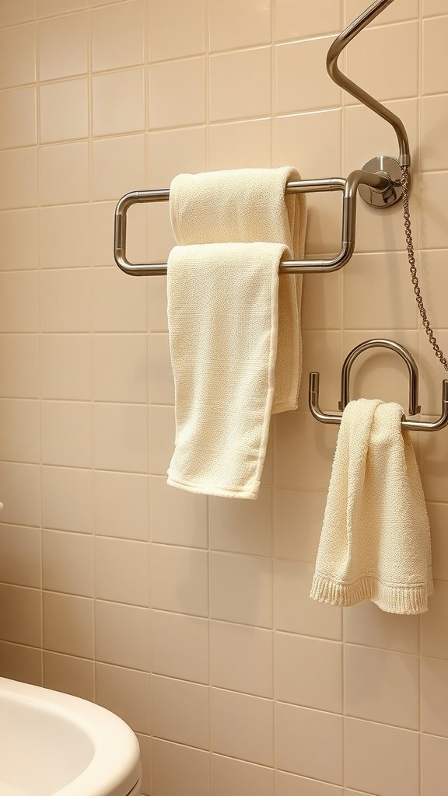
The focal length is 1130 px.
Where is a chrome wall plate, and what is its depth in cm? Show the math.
Location: (386, 171)
Endpoints: (379, 207), (387, 155)
Span in pixels = √((387 − 379)² + (207 − 155)²) = 53 px
Actual span ≈ 8.1 cm
Depth = focal length × actual span ÷ span in pixels = 1130 × 8.1 ÷ 53 = 172.7 cm
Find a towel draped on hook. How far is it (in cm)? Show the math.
Location: (375, 516)
Endpoints: (373, 401), (383, 609)
Span in pixels = √((383 − 373)² + (609 − 401)²) = 208 px
Actual span ≈ 31.1 cm
Depth = focal length × actual span ÷ span in pixels = 1130 × 31.1 ÷ 208 = 169.0 cm
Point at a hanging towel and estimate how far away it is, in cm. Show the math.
Location: (232, 322)
Endpoints: (222, 494), (242, 169)
Span in pixels = √((242 − 222)² + (494 − 169)²) = 326 px
Actual span ≈ 50.3 cm
Depth = focal length × actual span ÷ span in pixels = 1130 × 50.3 ÷ 326 = 174.4 cm
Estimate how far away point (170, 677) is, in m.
1.98
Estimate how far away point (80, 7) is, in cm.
199.4
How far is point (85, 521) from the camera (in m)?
2.06
